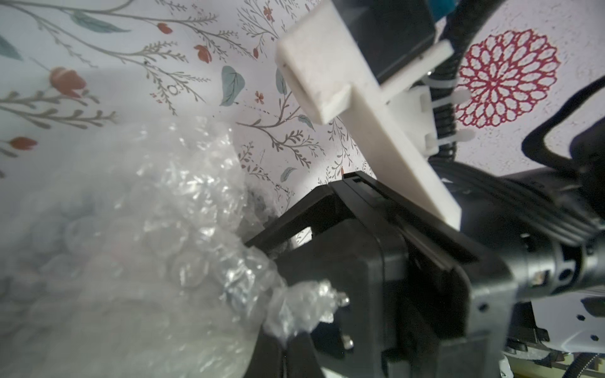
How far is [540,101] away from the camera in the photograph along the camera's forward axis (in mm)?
441

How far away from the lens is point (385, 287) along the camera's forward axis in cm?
7.0

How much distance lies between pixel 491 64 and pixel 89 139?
0.673 metres

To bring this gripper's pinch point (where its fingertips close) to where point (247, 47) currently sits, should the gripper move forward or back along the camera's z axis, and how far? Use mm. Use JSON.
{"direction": "forward", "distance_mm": 69}

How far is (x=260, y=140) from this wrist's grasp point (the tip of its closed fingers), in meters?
0.109

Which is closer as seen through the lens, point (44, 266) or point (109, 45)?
point (44, 266)

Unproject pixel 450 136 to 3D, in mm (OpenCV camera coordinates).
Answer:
(75, -22, 99)

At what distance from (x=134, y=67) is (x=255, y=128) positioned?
2.96 inches

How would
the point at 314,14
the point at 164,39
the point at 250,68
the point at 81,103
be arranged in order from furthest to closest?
the point at 250,68, the point at 164,39, the point at 81,103, the point at 314,14

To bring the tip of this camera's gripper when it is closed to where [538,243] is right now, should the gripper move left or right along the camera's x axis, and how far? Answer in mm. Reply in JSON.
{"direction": "right", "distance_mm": 102}

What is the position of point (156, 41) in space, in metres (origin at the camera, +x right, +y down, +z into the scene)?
(-0.075, -0.076, 0.118)

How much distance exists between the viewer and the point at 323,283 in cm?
7.8

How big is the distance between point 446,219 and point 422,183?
1.6cm

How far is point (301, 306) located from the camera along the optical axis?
0.076 meters

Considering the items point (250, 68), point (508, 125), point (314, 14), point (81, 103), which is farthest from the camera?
point (508, 125)

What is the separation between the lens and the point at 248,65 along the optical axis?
16.2 centimetres

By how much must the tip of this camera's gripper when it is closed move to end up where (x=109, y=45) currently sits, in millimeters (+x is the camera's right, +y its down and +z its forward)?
(-88, -116, 8)

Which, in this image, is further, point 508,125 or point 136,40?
point 508,125

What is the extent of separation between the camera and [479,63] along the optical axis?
1.516 ft

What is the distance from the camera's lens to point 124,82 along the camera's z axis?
105mm

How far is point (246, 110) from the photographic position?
0.510ft

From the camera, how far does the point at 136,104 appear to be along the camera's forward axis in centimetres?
10.8

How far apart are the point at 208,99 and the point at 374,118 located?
0.353 ft

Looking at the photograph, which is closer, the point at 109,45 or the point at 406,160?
the point at 406,160

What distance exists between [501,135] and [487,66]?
0.502 ft

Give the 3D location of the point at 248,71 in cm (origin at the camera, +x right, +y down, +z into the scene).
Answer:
(-3.2, -8.2, 16.1)

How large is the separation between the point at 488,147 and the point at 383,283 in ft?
2.115
